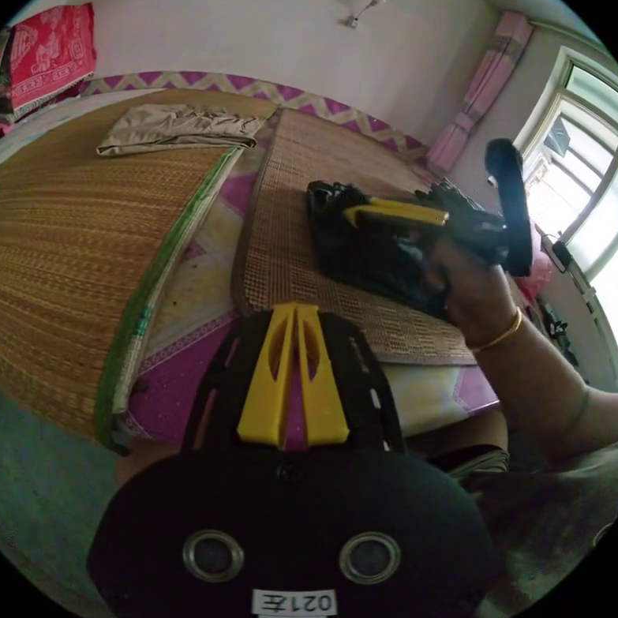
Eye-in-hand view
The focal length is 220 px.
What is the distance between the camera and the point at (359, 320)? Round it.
approximately 0.33 m
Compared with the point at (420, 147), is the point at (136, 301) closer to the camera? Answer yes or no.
yes
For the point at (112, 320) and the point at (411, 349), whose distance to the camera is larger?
the point at (411, 349)
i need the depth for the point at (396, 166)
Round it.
approximately 1.26 m
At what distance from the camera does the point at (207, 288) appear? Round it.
approximately 0.28 m
